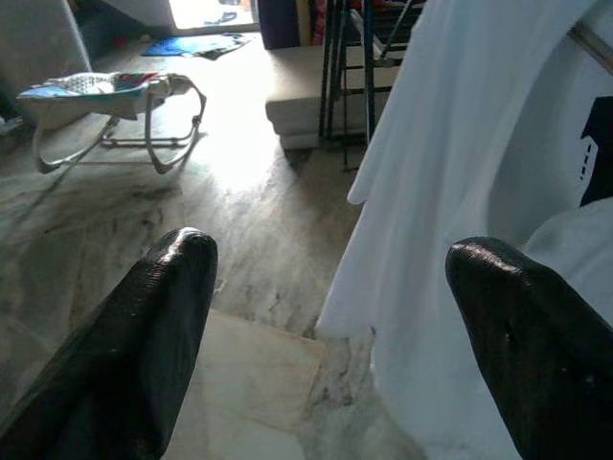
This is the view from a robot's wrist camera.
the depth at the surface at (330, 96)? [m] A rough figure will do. Estimated at 1.15 m.
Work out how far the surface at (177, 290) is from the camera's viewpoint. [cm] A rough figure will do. It's 7 cm away.
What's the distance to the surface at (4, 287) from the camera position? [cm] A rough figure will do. 95 cm.
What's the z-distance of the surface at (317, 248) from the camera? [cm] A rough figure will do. Its depth is about 101 cm.
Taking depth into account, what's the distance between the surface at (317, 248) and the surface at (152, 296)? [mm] About 948 mm apart.
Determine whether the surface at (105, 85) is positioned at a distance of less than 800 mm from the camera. no
